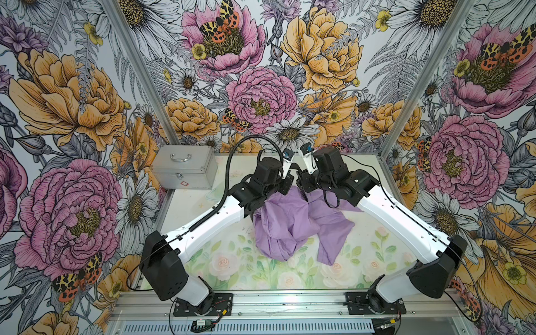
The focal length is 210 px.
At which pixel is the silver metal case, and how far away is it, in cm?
(184, 167), 97.0 cm
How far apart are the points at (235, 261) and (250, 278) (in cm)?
8.9
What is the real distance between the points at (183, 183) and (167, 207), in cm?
13.2
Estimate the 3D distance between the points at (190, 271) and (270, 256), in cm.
31.9
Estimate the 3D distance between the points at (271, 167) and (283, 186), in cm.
14.4
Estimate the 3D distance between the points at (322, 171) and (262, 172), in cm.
16.1
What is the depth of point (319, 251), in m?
0.884
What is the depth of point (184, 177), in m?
1.005
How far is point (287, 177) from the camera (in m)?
0.683
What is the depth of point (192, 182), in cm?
103.6
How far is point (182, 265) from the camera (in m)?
0.443
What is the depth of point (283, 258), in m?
0.811
